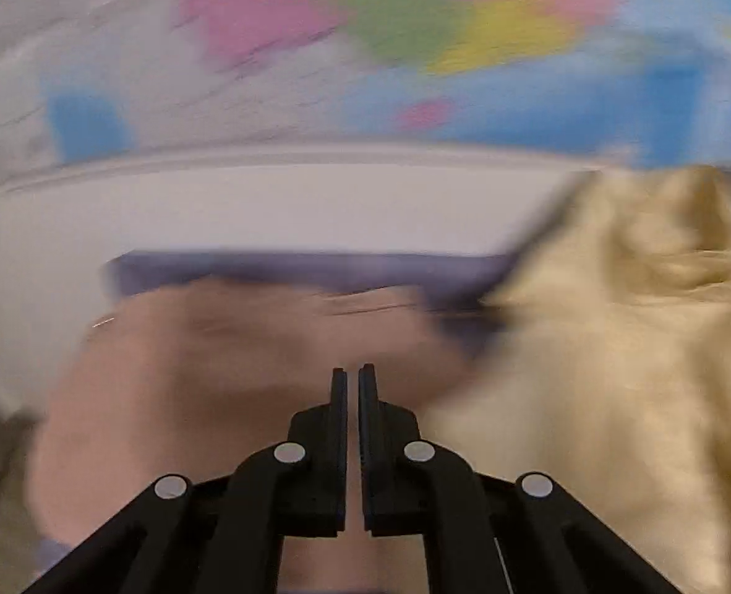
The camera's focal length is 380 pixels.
**Question:** If I'm looking through this camera, how far away is the white wall at (286, 210)?
**Answer:** 30.3 centimetres

**Question:** From the viewpoint of this shot, is the pink garment at (224, 383) under 56 centimetres away? Return a boolean.
**Answer:** true

**Question:** Please tell me the depth of the point at (519, 88) as seen from the camera.
**Answer:** 21.4 centimetres

